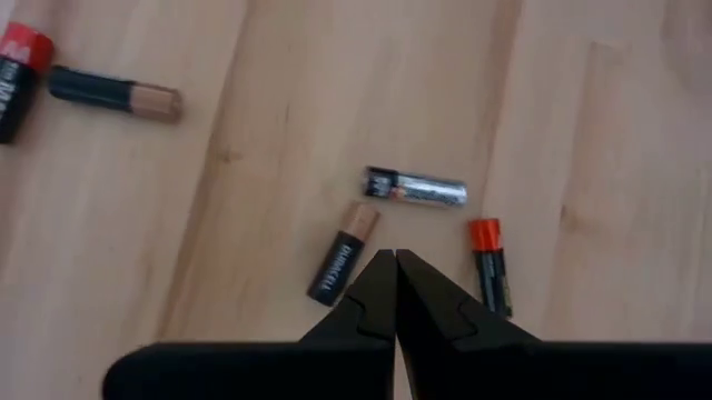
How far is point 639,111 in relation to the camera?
208 mm

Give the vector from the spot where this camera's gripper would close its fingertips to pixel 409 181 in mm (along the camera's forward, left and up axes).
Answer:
(60, -14, 29)

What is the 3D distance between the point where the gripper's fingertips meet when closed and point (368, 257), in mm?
66

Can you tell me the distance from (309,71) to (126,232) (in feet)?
0.366

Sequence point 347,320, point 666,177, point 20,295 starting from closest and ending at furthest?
point 347,320, point 20,295, point 666,177

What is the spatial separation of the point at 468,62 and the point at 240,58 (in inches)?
4.60

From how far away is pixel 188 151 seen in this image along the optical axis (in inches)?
6.45

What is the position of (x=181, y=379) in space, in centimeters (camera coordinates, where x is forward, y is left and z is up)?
(3.5, 1.7, -1.7)

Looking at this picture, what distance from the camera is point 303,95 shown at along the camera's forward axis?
0.175 meters

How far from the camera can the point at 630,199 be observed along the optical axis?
203 millimetres

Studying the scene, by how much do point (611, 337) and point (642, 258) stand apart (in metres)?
0.048

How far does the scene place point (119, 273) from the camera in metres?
0.155

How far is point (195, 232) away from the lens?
0.162 meters

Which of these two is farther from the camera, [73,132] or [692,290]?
[692,290]

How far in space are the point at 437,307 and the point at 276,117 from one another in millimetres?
131

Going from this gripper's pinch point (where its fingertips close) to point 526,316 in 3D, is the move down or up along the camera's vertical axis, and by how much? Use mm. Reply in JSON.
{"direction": "down", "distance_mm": 40}

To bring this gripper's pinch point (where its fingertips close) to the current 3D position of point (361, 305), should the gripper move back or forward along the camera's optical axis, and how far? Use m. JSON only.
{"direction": "back", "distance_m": 0.040}

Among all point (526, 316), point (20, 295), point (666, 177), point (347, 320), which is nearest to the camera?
point (347, 320)

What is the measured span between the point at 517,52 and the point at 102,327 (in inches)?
9.60

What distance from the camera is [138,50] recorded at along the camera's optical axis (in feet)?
0.534

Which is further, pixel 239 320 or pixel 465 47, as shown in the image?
pixel 465 47

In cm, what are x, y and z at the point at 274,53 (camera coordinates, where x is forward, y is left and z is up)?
(17.4, 4.1, 7.2)

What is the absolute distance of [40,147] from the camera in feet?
0.502

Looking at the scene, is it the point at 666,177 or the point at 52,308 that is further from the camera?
the point at 666,177

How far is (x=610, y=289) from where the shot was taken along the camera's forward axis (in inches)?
7.76

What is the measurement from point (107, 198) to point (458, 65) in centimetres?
18.1

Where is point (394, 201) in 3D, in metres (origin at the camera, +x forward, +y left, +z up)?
(0.179, -0.018, 0.001)
